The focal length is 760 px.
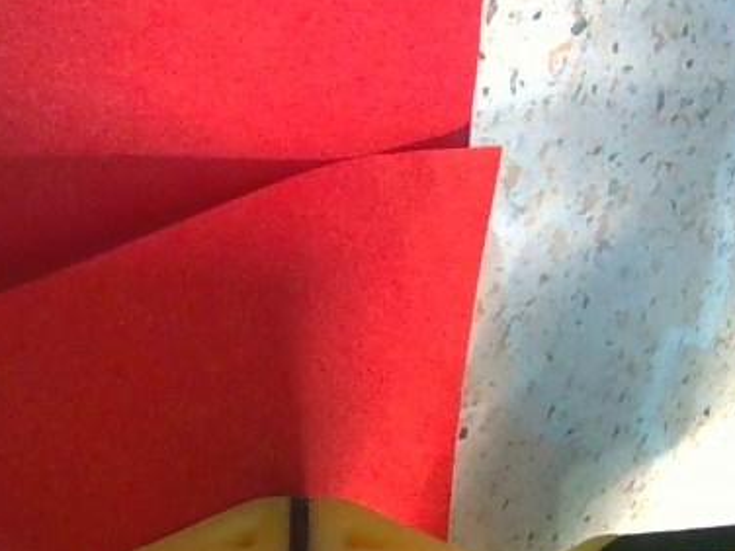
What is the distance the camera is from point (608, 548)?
0.408ft

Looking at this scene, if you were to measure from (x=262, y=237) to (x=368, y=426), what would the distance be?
3.2 centimetres

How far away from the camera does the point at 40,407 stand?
0.07m

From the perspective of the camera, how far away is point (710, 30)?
12.8 centimetres

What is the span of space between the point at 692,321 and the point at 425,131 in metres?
0.09

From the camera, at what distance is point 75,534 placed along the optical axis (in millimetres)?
74

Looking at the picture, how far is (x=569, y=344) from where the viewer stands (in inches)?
5.01

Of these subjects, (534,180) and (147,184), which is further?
(534,180)

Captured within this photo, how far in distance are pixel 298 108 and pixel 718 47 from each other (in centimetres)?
8.7

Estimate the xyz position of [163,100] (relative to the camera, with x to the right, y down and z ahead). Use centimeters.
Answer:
(-1.9, -1.6, 6.7)

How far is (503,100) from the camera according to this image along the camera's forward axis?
0.10m

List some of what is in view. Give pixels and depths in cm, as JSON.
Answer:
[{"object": "speckled beige tabletop", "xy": [681, 184], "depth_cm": 13.6}, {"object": "thin bright red paper sheet", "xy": [57, 30], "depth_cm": 5.9}]

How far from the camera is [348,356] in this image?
0.300 ft

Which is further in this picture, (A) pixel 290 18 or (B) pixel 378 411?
(B) pixel 378 411

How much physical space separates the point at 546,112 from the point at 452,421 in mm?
44

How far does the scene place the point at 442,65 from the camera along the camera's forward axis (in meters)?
0.09

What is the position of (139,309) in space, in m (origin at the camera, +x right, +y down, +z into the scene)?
(-0.022, 0.003, 0.071)

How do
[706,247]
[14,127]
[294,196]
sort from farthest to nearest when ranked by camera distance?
[706,247] > [294,196] > [14,127]
